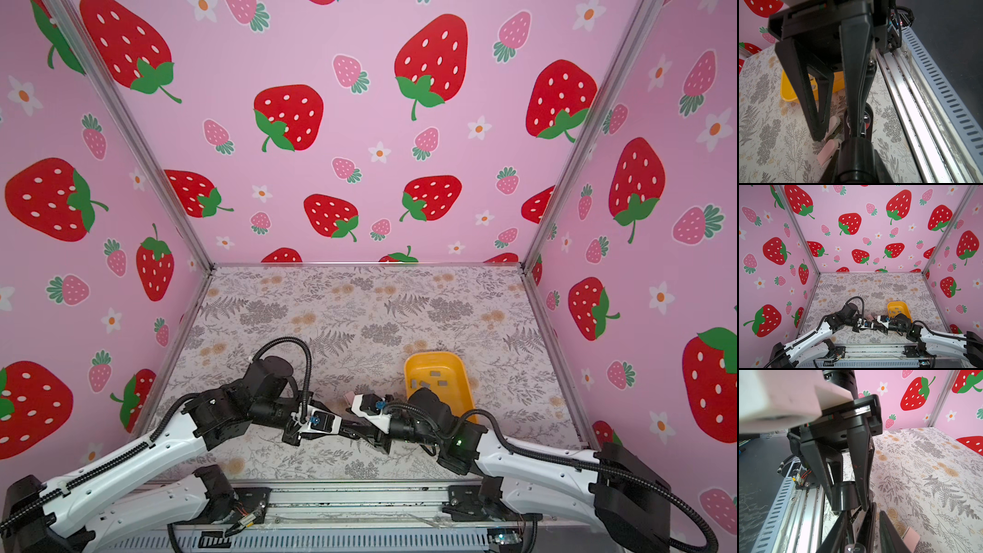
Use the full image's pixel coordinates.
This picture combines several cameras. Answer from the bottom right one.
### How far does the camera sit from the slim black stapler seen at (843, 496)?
about 96 millimetres

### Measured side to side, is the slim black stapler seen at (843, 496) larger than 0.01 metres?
yes

